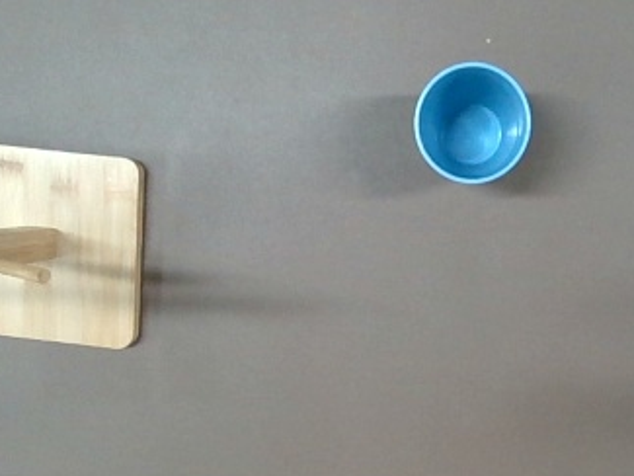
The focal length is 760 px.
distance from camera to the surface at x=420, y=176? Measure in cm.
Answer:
62.1
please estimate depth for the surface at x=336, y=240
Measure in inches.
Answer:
25.1
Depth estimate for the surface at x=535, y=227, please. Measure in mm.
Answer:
606
